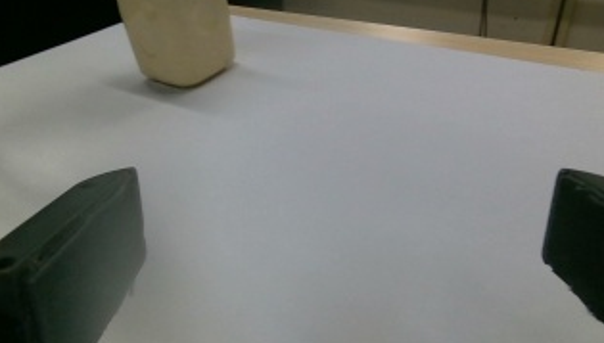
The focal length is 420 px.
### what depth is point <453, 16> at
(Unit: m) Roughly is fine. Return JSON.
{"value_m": 1.43}

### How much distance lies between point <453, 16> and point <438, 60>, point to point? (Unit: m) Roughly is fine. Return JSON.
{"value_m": 1.18}

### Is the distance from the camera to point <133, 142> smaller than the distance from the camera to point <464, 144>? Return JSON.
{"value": false}

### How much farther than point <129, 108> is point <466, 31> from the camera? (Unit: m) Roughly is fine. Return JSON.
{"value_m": 1.05}

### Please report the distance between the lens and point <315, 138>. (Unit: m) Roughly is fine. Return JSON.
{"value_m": 0.31}

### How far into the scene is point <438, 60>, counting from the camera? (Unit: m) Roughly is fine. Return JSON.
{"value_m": 0.40}

